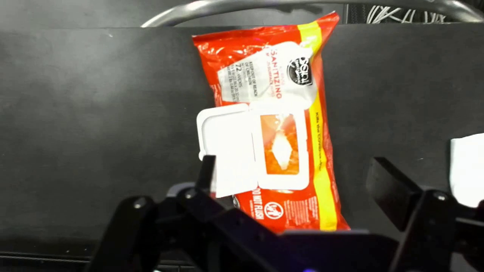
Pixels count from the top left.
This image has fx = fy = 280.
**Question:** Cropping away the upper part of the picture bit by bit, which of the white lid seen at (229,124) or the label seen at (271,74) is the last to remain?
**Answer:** The white lid

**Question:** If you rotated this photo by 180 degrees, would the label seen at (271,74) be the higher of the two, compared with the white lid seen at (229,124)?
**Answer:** No

